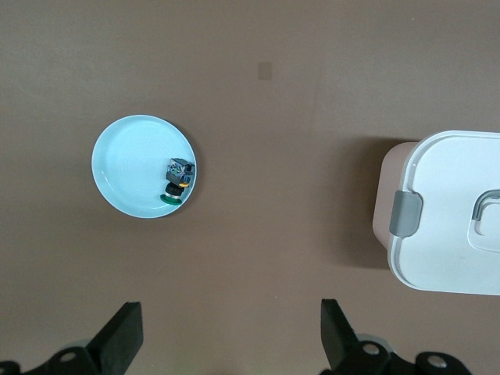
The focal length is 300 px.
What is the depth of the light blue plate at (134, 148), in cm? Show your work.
True span ≈ 18.2 cm
Opposite edges: (125, 212), (157, 118)
Apparent span = √((157 - 125)² + (212 - 118)²) = 99 px
Distance from the camera = focal length × true span / apparent span = 300 × 18.2 / 99 = 55.2 cm
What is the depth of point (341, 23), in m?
0.50
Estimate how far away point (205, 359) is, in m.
0.65
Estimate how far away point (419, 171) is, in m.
0.40
